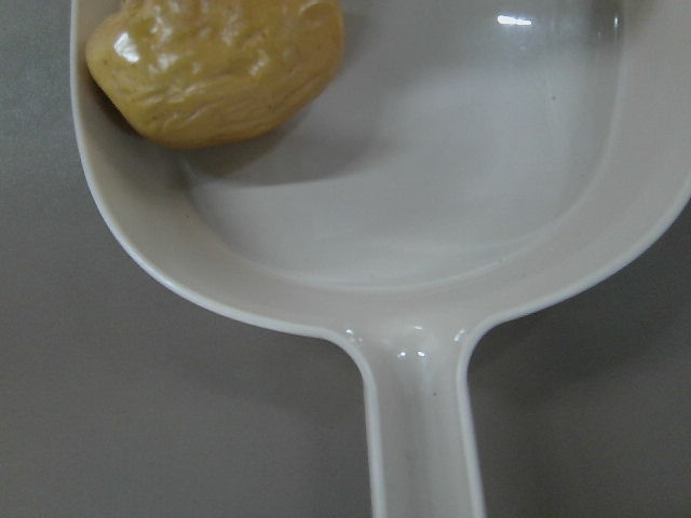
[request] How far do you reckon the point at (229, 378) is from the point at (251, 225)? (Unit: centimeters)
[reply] 6.6
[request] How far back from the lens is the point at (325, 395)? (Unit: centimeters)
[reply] 21.1
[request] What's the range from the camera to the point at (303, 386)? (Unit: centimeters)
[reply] 21.1
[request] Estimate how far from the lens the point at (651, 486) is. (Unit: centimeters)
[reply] 20.2
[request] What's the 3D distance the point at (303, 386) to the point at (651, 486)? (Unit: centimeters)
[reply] 14.7
